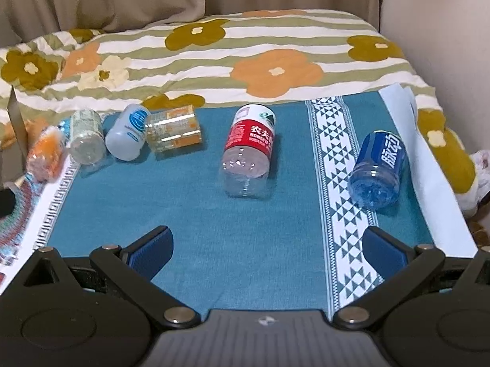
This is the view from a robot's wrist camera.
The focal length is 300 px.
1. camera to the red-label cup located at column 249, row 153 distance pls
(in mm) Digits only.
363
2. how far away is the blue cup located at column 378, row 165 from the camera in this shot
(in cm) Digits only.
32.4
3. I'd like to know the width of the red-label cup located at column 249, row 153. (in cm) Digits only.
6.0
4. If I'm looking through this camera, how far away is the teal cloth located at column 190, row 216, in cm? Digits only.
36.7
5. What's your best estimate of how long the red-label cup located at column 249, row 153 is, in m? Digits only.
0.132
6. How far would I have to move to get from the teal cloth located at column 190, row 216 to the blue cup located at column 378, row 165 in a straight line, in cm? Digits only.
24.0
